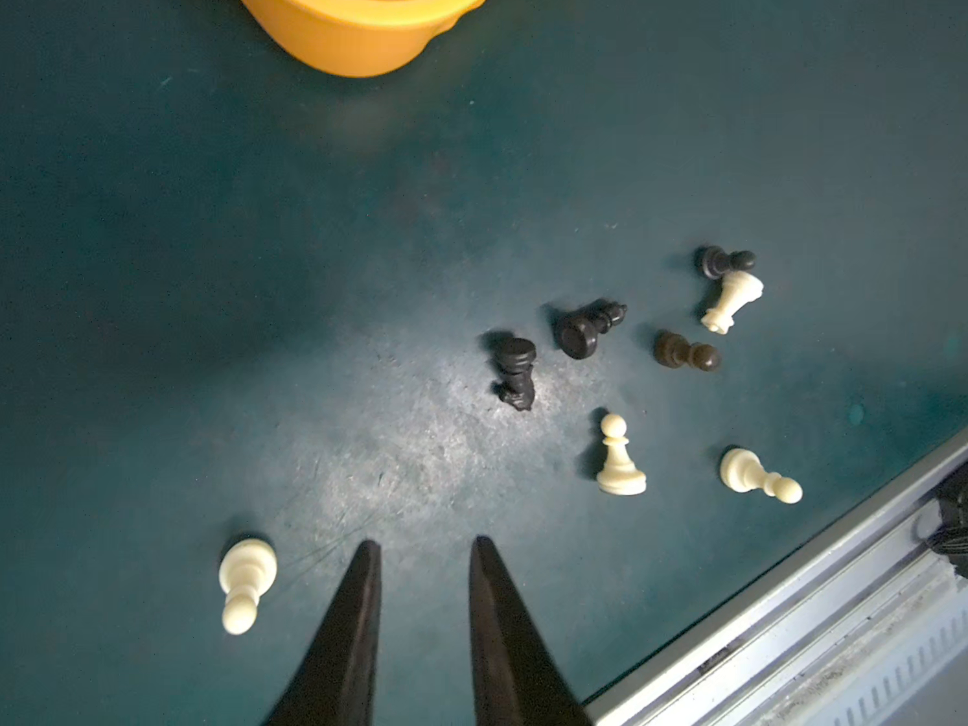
From the camera's viewpoint, would 'go left of the cream-white turned pawn at (742, 473)' be a good hint for finding the toppled white pawn at (250, 565)? Answer: Yes.
Which image direction, left or right, takes a centred tool toward the toppled white pawn at (250, 565)? Answer: Left.
